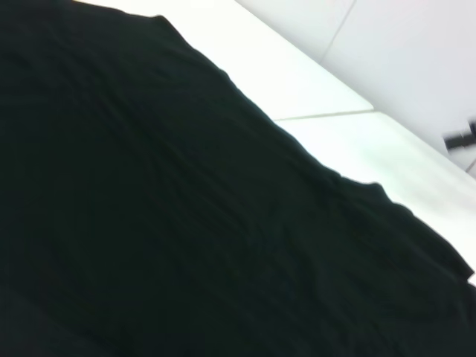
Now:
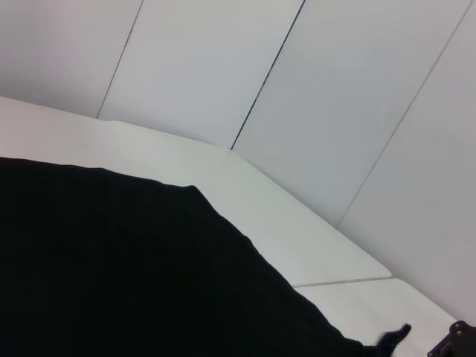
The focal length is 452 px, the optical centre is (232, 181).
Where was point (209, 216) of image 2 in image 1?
[181, 48]
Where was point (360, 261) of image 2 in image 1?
[342, 95]
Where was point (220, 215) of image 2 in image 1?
[194, 47]
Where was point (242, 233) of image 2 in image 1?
[219, 67]
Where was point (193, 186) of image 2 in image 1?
[162, 16]
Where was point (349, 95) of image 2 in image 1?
out of view
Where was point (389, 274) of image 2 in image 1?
[371, 108]
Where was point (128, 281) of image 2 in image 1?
[94, 112]
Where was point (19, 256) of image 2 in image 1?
out of view
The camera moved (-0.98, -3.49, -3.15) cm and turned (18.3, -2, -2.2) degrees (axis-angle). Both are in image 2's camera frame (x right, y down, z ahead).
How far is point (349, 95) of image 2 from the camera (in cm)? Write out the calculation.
Same point in image 1: out of view, so can't triangulate
Depth ≈ 106.8 cm
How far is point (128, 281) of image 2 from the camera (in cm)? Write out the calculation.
Same point in image 1: (94, 112)
Lens distortion: small
With the camera's turn undone = (94, 112) rotated by (-18.3, 2, 2.2) degrees = (111, 253)
Shift in y = 253 - 281 = -28 px
Pixels from centre = 253 - 181 = 72 px
Depth = (focal length · move down - pixels from centre · move ahead) / shift = (452 · (-3.49) - 72 · (-3.15)) / (-28) = (-1577.48 - (-226.8)) / (-28) = -1350.68 / (-28) = 48.2 cm
